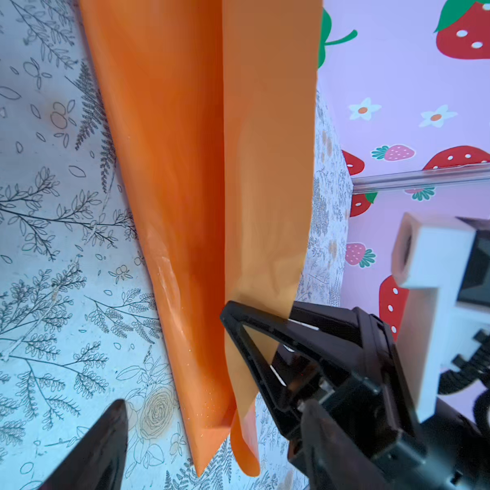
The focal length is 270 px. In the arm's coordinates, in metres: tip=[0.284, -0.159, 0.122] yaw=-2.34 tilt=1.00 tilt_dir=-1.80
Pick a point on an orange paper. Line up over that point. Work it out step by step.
Orange paper: pixel (139, 53)
Spot straight below the gripper: (58, 347)
Offset right in the picture ≈ 0.042 m
Offset up in the picture ≈ 0.174 m
Picture right, in the arm's axes = (cos(yaw), sin(yaw)) = (cos(-2.34), sin(-2.34)) = (-0.696, -0.718)
Picture up, in the arm's axes = (-sin(yaw), cos(yaw)) = (0.718, -0.696)
Move = offset right × picture right + offset up × picture up = 0.042 × (-0.696, -0.718) + 0.174 × (0.718, -0.696) = (0.096, -0.151) m
New position = tip + move = (0.284, -0.159) + (0.096, -0.151) = (0.380, -0.310) m
Length of the move = √(0.096² + (-0.151)²) = 0.179 m
Lined up before moving (within 0.02 m)? 0.179 ≥ 0.02, so no
